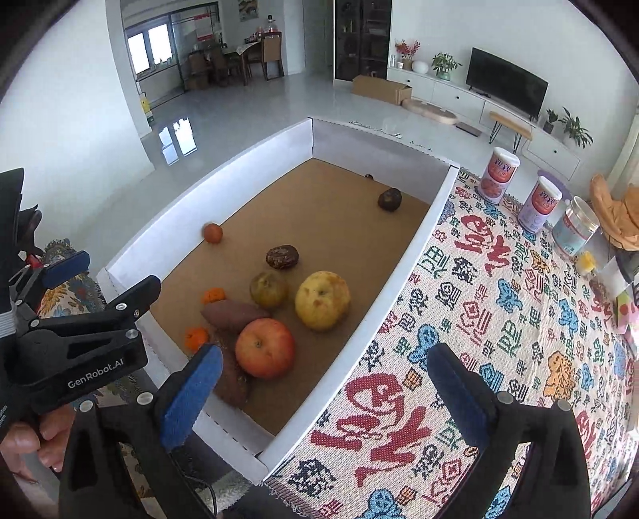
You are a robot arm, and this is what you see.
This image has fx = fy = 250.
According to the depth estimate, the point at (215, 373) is 4 inches from the camera.
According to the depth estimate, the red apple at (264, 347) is 9 inches from the camera.
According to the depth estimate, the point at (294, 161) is 17 inches from the camera.
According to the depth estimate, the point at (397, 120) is 74 inches from the camera.
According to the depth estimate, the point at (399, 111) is 79 inches from the camera.
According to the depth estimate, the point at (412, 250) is 9 inches from the camera.
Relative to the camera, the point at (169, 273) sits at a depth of 13 inches.
